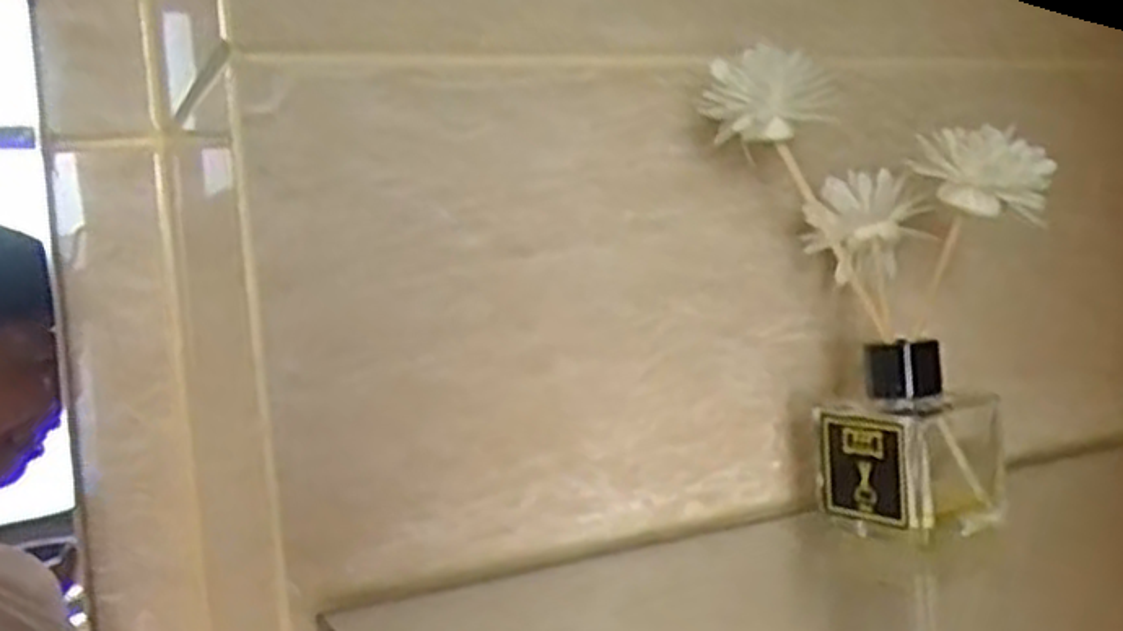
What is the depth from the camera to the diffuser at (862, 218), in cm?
35.9
